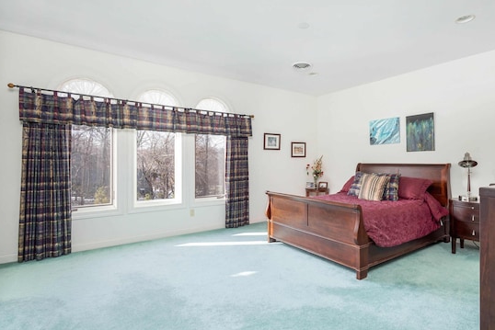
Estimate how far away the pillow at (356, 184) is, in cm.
467.2
